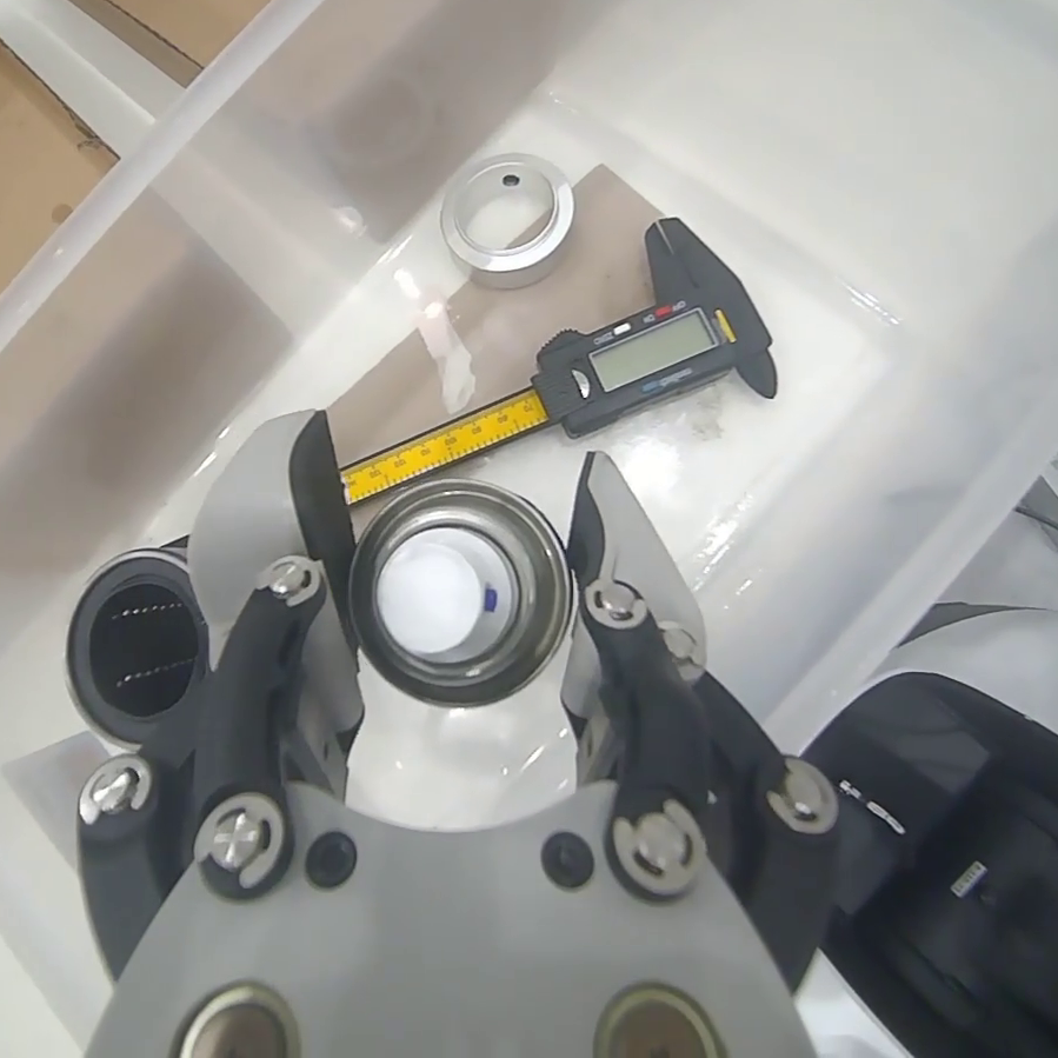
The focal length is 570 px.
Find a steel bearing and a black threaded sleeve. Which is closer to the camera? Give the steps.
Steel bearing: at (550, 594), depth ≈ 11.4 cm
Black threaded sleeve: at (139, 644), depth ≈ 15.2 cm
Compare the depths: 11.4 < 15.2
Answer: steel bearing
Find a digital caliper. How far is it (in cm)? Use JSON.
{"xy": [600, 377], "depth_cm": 18.6}
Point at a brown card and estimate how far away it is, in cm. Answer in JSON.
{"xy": [581, 272], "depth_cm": 21.2}
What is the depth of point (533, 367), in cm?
20.8
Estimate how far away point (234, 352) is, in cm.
20.6
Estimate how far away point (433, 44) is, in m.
0.175
